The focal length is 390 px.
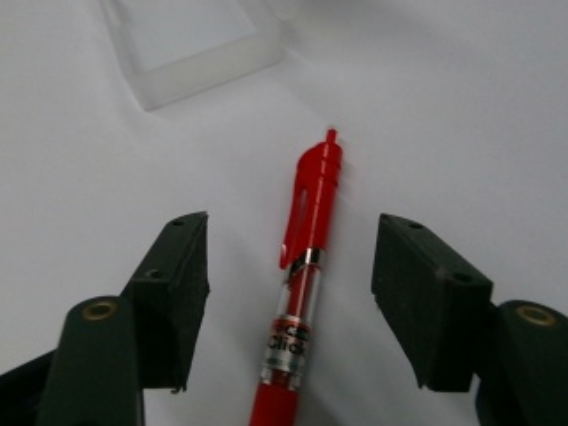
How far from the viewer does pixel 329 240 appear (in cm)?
13.8

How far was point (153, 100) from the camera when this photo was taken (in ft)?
0.556

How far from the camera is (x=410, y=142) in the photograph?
156mm

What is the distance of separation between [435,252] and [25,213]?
6.04 inches

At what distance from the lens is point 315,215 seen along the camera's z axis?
13.5cm

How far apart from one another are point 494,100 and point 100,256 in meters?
0.169

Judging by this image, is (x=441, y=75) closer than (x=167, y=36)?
Yes

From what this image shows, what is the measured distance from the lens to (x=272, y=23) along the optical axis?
186 mm

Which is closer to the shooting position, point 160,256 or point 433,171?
point 160,256

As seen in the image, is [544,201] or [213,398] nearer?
[213,398]

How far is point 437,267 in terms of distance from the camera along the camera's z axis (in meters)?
0.075

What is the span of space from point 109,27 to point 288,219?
157mm

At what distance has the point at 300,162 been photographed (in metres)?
0.149

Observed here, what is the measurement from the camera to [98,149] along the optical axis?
0.537 ft

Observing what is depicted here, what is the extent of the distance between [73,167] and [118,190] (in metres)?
0.026

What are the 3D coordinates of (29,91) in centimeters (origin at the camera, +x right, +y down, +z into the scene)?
(-12.9, -6.2, 18.5)

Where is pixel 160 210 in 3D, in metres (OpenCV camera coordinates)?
(-0.048, -0.001, 0.147)
